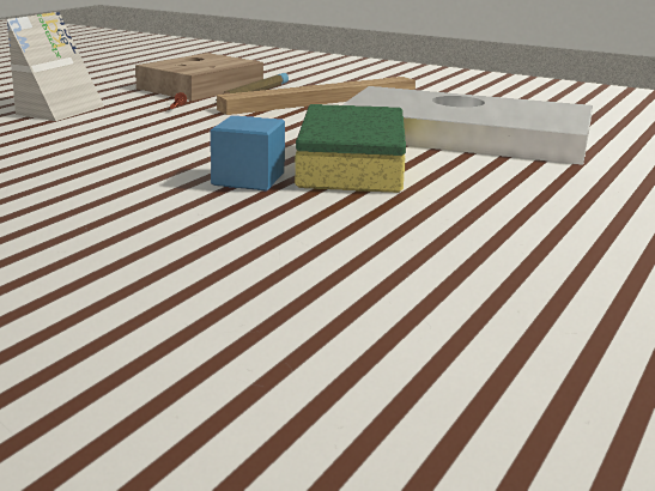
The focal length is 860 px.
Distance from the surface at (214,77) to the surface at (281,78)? Approximately 7 cm
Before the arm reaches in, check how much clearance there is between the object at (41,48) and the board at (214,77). Approximately 6 cm
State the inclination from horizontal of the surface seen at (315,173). Approximately 90°
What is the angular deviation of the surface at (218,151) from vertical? Approximately 0°
